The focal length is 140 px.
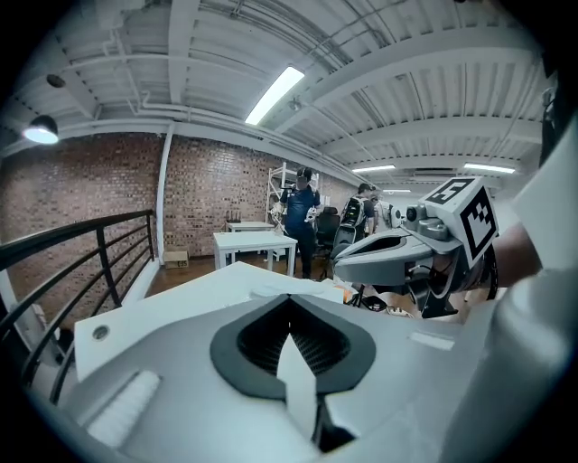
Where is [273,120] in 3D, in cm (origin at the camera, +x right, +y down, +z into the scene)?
(-27.6, -204.6, 219.2)

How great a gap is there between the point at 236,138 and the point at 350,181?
3.695m

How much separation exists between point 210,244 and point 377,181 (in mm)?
5185

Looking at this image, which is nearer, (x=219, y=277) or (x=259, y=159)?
(x=219, y=277)

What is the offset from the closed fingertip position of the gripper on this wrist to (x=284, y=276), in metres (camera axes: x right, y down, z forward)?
(-0.026, 0.186, 0.546)

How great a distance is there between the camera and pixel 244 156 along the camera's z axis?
254.8 centimetres

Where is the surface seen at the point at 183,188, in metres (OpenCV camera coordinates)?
(-1.825, -0.699, 2.009)

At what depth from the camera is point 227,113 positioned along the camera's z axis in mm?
1927

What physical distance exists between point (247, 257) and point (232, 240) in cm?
164.9

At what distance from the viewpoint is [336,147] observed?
2712 mm

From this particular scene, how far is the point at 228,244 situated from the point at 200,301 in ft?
2.398

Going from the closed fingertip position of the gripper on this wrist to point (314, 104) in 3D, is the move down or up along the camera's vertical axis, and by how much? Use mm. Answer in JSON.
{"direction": "up", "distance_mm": 1803}

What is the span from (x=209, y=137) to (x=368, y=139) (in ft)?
9.799

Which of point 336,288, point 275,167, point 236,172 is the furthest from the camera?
point 275,167

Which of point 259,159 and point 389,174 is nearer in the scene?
point 259,159

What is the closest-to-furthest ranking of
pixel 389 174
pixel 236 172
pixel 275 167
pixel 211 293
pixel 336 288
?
1. pixel 211 293
2. pixel 336 288
3. pixel 236 172
4. pixel 275 167
5. pixel 389 174

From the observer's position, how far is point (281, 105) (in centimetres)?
176.9

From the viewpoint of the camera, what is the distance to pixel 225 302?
0.419 meters

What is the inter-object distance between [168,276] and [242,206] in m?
1.812

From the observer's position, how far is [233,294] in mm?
472

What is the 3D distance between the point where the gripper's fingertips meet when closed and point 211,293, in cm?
49.1

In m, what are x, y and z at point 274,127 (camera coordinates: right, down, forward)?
(-0.269, -1.990, 2.341)

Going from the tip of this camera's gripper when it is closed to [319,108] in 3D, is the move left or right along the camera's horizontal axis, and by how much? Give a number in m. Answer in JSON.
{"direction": "right", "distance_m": 0.450}

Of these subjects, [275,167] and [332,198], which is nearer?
[275,167]

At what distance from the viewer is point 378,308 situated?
104.9 cm

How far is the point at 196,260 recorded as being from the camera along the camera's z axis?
2244 millimetres

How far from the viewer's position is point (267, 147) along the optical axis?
276.3 cm
